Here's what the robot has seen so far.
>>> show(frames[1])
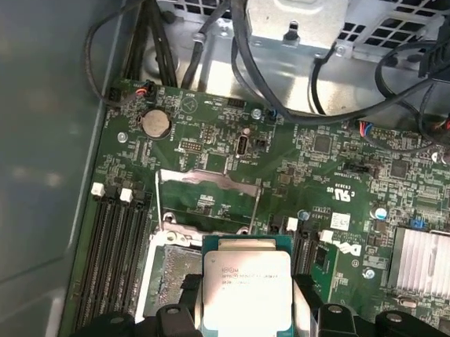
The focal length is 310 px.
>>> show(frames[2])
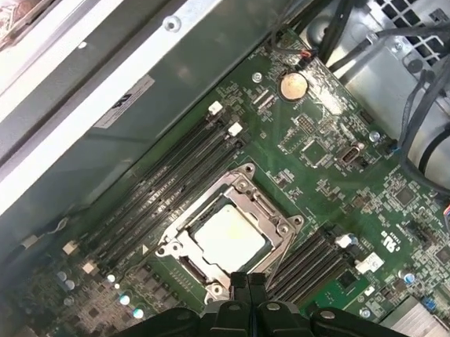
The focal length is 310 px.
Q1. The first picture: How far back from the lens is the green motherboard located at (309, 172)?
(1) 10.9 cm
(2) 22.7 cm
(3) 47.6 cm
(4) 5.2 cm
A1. 2

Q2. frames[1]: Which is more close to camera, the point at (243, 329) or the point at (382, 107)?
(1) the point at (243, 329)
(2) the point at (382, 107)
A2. 1

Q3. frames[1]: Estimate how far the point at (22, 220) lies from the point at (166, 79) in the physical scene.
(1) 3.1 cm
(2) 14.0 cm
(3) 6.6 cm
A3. 2

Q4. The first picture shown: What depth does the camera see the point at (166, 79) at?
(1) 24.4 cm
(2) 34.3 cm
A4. 1

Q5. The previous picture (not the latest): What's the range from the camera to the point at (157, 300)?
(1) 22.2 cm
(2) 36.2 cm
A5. 1

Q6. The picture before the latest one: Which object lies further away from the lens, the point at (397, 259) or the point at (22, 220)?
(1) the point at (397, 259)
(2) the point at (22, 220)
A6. 1

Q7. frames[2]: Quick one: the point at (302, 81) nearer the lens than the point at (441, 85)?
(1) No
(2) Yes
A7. 1

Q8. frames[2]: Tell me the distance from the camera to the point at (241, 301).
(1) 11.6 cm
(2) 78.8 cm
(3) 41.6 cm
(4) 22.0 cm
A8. 1

